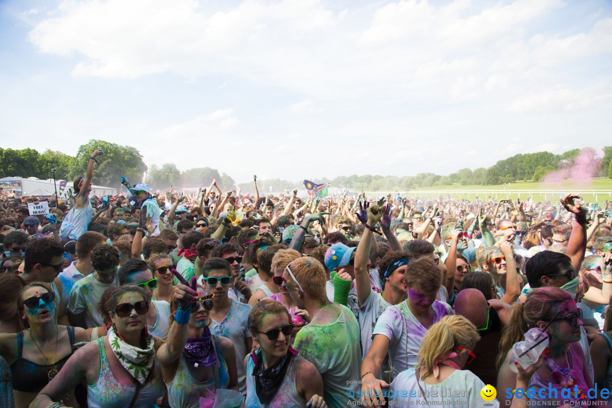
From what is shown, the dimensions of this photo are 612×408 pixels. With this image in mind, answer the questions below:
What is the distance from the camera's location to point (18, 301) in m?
3.13

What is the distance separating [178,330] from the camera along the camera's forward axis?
2.59 metres

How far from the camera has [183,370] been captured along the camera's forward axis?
9.11 feet

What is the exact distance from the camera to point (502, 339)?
2.96 m

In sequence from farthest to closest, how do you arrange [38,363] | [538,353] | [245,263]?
[245,263], [38,363], [538,353]

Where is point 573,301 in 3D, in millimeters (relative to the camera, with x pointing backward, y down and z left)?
(-2691, 678, -1858)

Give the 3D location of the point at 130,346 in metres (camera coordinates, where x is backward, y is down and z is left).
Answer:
(-2.72, 1.00, 1.23)

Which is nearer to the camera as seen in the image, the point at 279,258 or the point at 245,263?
the point at 279,258

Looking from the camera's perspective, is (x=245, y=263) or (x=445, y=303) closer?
(x=445, y=303)

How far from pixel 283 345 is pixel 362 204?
1.71 m

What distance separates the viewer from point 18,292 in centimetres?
322

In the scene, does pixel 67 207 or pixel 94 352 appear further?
pixel 67 207

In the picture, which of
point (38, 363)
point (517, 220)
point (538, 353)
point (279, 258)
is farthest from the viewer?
point (517, 220)

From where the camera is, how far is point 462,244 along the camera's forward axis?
259 inches

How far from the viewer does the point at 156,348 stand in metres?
2.90

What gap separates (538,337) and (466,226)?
10.7 m

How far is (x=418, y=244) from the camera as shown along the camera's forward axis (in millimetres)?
4902

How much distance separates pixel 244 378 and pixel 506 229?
5450 millimetres

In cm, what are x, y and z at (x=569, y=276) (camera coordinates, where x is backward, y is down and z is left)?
(-364, 68, -247)

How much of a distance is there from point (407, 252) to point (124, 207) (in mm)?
13472

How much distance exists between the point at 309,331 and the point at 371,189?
60.2 meters

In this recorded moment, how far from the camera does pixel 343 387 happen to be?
2.82 m

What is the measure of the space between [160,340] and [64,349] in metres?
0.85
